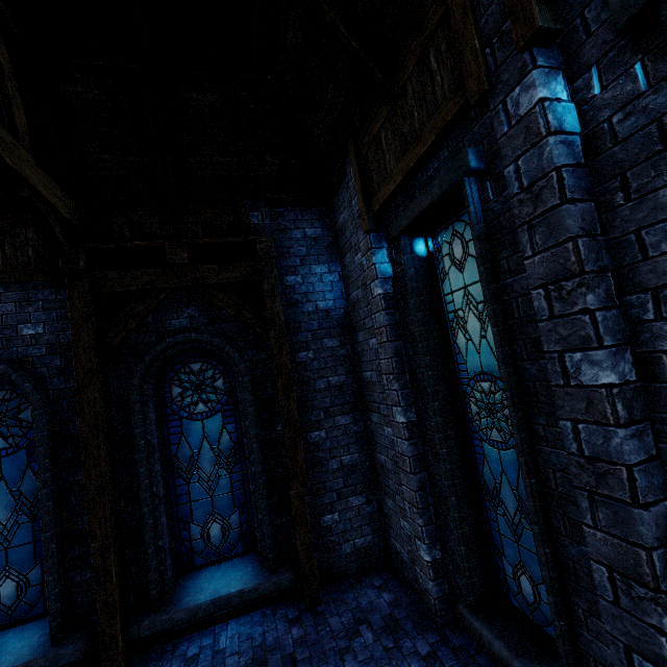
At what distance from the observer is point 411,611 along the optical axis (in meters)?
5.01

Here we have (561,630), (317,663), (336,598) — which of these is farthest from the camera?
(336,598)

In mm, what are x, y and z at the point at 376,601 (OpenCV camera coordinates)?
(690, 4281, 5320)

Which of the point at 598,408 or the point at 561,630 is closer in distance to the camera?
the point at 598,408

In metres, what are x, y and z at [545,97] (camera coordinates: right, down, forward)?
(1.44, -1.60, 2.26)

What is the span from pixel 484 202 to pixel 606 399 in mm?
2027

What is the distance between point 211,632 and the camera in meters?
5.25

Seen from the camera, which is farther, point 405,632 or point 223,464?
point 223,464

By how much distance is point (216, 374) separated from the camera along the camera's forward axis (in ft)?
20.6

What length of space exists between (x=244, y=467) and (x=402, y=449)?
9.96 ft

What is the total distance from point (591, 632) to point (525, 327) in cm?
252

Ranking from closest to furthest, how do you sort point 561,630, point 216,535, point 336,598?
point 561,630 → point 336,598 → point 216,535

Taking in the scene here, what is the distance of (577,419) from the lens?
90.6 inches

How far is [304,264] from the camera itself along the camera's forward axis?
21.7 ft

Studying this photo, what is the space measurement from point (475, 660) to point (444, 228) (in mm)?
5321

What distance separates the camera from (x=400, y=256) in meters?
4.85

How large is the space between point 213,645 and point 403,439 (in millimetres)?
4197

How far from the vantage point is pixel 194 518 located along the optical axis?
19.2 feet

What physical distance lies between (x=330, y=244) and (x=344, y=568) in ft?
20.1

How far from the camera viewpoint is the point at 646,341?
2.09 m

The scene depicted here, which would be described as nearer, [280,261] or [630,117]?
[630,117]

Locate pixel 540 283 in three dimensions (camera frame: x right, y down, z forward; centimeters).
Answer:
(151, -36, 244)

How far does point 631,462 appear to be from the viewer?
6.68 feet
